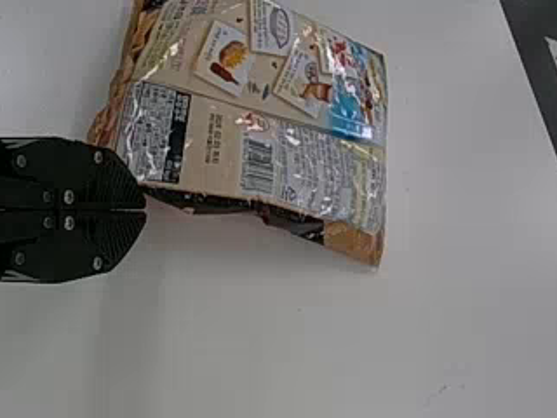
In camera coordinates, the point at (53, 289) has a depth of 19 cm.
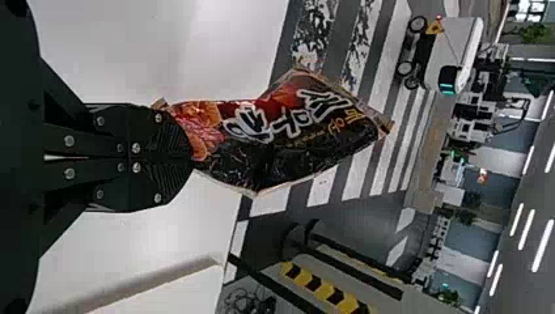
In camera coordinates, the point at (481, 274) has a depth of 1047 cm.
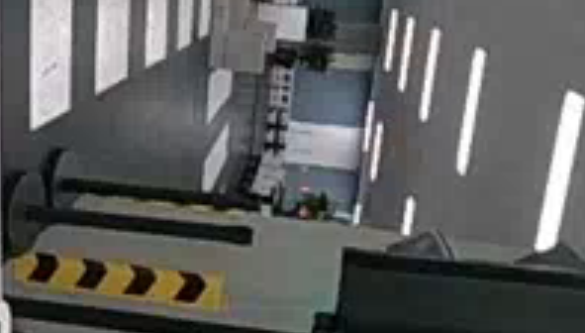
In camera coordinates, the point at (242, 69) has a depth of 660 cm.
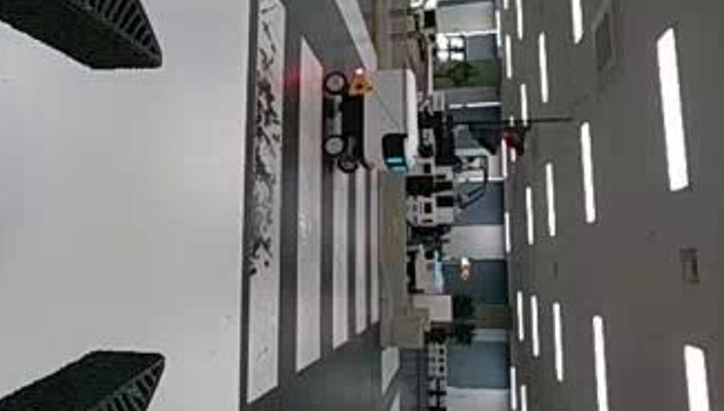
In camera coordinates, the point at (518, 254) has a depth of 1166 cm.
